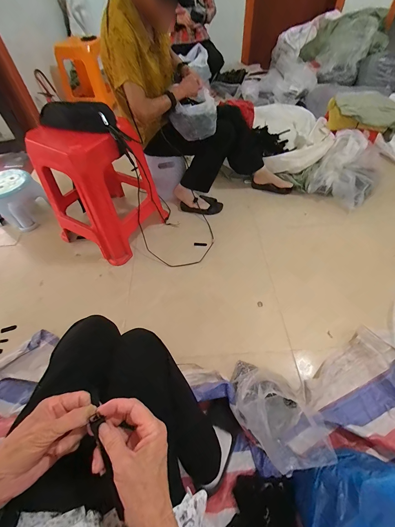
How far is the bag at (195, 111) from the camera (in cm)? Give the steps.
Edge pixels: (174, 128), (216, 103)
Physical span ~ 21.7 cm
Span in pixels = sqrt((216 - 174)**2 + (128 - 103)**2) = 49 px
Focal length ~ 250 px
Distance = focal length * physical span / span in pixels = 250 * 21.7 / 49 = 110.7 cm
